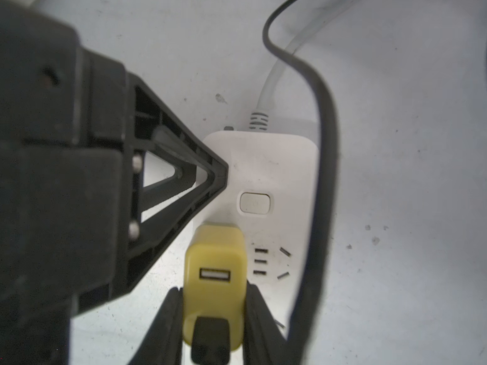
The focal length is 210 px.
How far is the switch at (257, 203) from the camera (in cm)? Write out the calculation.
True size ~ 2.1 cm
Endpoints: (239, 202), (270, 204)
Size in pixels = sqrt((270 - 239)**2 + (204 - 202)**2) = 31 px
Depth = focal length * true size / size in pixels = 210 * 2.1 / 31 = 14.2 cm
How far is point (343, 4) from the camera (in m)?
0.146
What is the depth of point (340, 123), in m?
0.149
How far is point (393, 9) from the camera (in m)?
0.144
